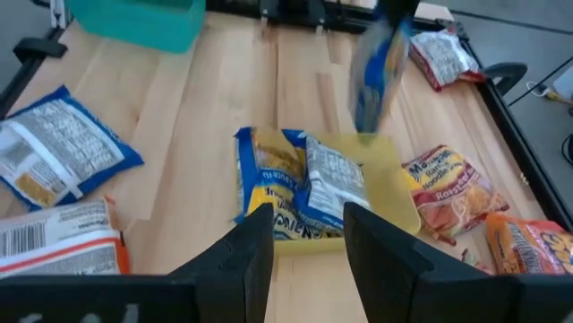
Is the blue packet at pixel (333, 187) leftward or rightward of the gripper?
right
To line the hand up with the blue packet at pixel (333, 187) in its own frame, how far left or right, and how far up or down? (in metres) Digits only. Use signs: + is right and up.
0.040, -0.070
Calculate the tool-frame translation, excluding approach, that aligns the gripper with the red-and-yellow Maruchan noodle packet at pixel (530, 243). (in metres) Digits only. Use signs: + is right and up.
0.280, -0.151
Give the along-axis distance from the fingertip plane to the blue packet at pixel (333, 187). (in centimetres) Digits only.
17.3
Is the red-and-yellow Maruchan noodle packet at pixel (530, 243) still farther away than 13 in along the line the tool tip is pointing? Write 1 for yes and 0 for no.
0
